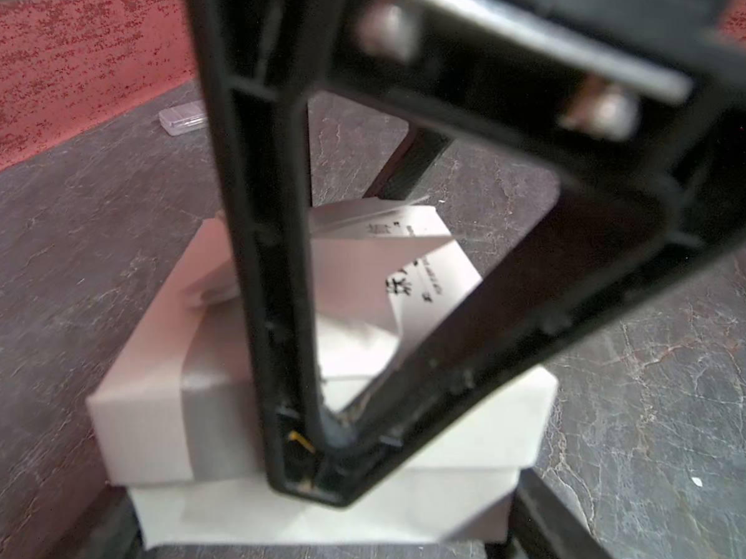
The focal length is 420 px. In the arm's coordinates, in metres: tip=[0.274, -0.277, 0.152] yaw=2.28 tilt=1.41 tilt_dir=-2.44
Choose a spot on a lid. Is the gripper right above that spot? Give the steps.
Lid: at (165, 398)
Spot straight below the gripper: below the image
Offset right in the image ≈ -0.026 m
Offset up in the image ≈ -0.008 m (measured parallel to the ground, though from here the point appears above the landing spot)
Image right, in the arm's axes = (cos(yaw), sin(yaw)) = (cos(2.28), sin(2.28)) = (-0.651, 0.759)
Image up, in the arm's axes = (-sin(yaw), cos(yaw)) = (-0.759, -0.651)
Move = offset right × image right + offset up × image up = -0.026 × (-0.651, 0.759) + (-0.008) × (-0.759, -0.651) = (0.023, -0.015) m
New position = tip + move = (0.274, -0.277) + (0.023, -0.015) = (0.297, -0.292) m
Distance to move = √(0.023² + (-0.015)²) = 0.027 m
Lined up (within 0.02 m)? 0.027 ≥ 0.02, so no
